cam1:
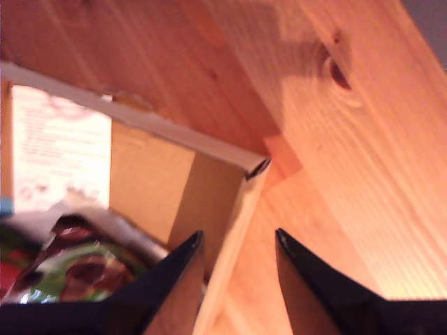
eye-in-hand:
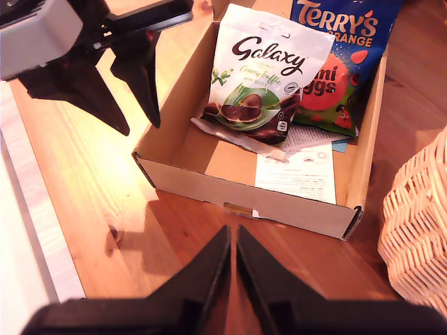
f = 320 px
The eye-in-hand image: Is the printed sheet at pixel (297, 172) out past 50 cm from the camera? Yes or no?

no

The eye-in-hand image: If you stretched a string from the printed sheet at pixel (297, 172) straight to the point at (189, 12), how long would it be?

18.6 cm

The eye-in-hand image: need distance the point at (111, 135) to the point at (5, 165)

12.4 cm

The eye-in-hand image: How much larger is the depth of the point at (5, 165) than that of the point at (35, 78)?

13.6 cm

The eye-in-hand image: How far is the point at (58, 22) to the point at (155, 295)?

14.8 cm

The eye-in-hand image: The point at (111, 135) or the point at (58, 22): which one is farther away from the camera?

the point at (111, 135)

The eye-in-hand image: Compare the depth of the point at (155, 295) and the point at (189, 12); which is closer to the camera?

the point at (155, 295)

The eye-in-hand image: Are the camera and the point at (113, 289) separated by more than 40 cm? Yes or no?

no

